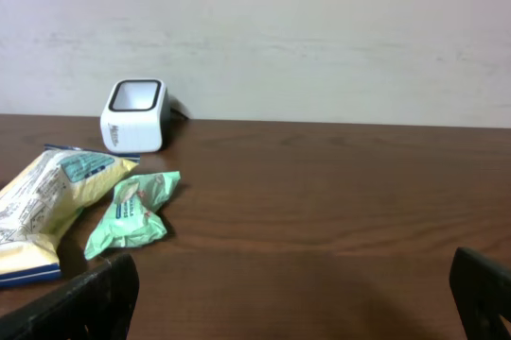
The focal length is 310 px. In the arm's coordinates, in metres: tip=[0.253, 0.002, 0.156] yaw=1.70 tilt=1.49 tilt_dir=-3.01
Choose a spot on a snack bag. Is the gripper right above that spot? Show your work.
Snack bag: at (131, 227)
Spot straight below the gripper: below the picture
Gap right in the picture ≈ -0.155 m
Gap up in the picture ≈ 0.167 m
Picture right, in the arm's axes = (cos(yaw), sin(yaw)) = (cos(1.70), sin(1.70)) = (-0.129, 0.992)
Picture up, in the arm's axes = (-sin(yaw), cos(yaw)) = (-0.992, -0.129)
Move = gap right · picture right + gap up · picture up = -0.155 · (-0.129, 0.992) + 0.167 · (-0.992, -0.129) = (-0.146, -0.175) m
New position = tip + move = (0.253, 0.002) + (-0.146, -0.175) = (0.107, -0.173) m
Length of the move = √((-0.146)² + (-0.175)²) = 0.228 m
Lined up (within 0.02 m)? 0.228 ≥ 0.02, so no
